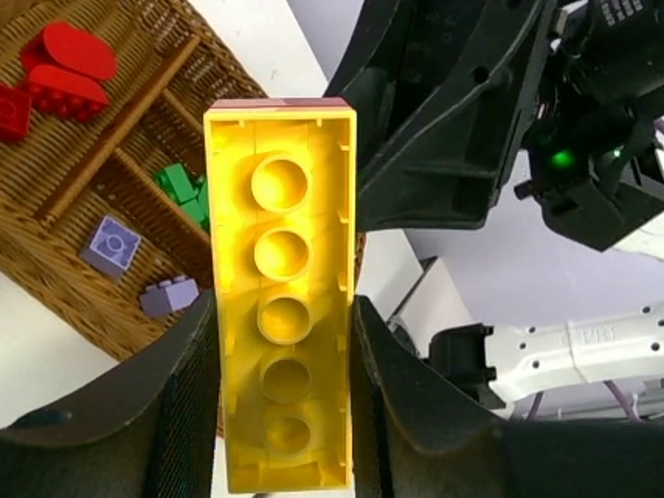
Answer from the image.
Prompt: Would you say the spot at (425, 408) or the spot at (466, 117) is farther from the camera? Answer in a sentence.
Response: When the spot at (425, 408) and the spot at (466, 117) are compared by camera distance, the farther is the spot at (466, 117).

Prompt: Give me the range from the camera to the spot at (467, 33). Report lengths in cm. Round it. Answer in a sentence.
Response: The spot at (467, 33) appears at a camera distance of 24 cm.

Prompt: Guess how far the spot at (306, 110) is from the lens. Report lengths in cm. Round it. Answer in a sentence.
Response: Seen from the camera, the spot at (306, 110) lies at a depth of 12 cm.

